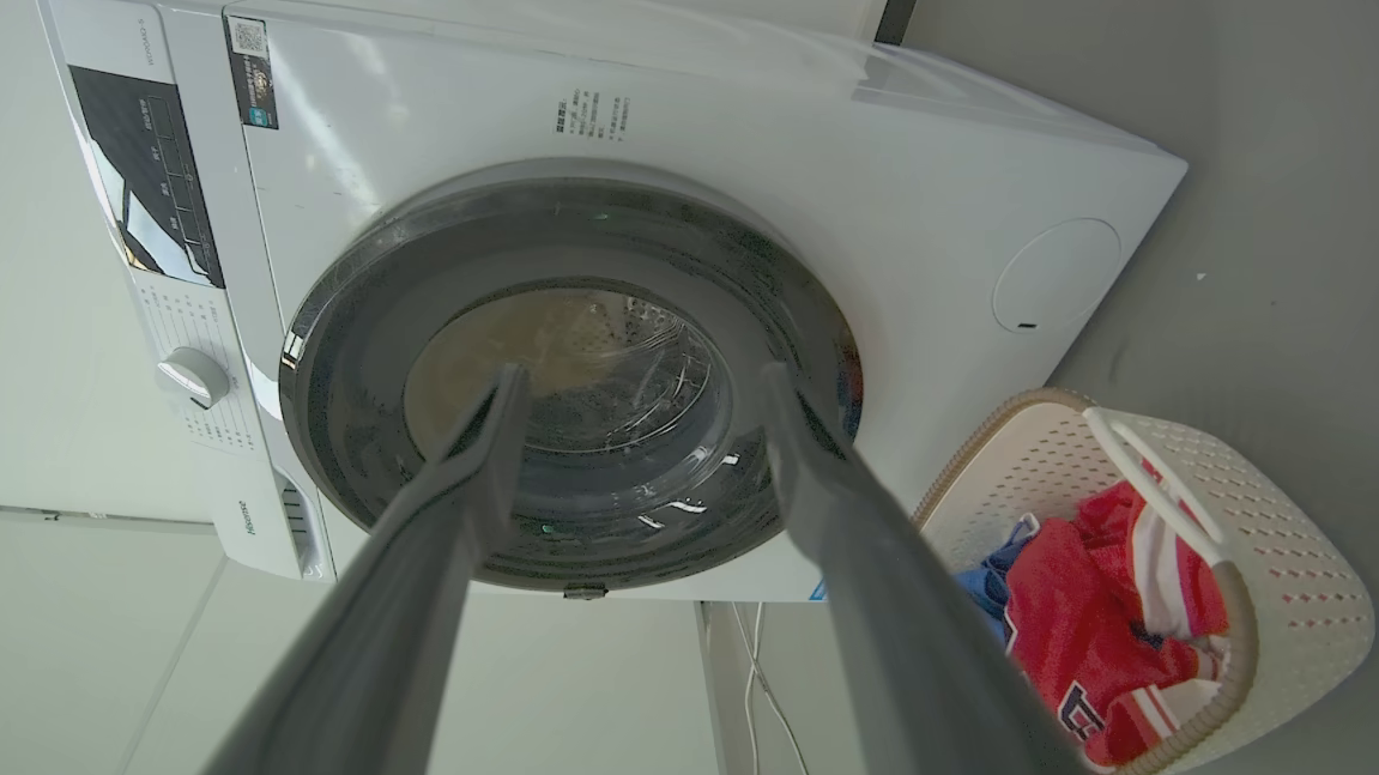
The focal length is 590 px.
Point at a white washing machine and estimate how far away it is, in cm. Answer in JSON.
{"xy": [451, 173], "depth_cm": 40.9}
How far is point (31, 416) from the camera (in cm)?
123.5
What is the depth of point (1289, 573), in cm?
30.8
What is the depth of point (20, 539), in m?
1.30
